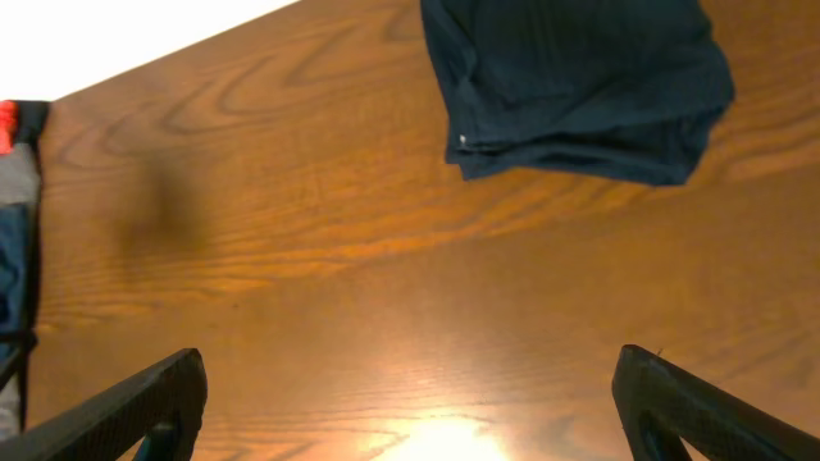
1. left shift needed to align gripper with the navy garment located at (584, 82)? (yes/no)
No.
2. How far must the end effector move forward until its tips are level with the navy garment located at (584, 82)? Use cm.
Around 34.1 cm to go.
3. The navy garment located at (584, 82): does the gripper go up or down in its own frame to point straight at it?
Move the gripper up.
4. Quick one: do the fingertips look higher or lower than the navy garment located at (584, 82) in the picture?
In the picture, the fingertips appear lower than the navy garment located at (584, 82).
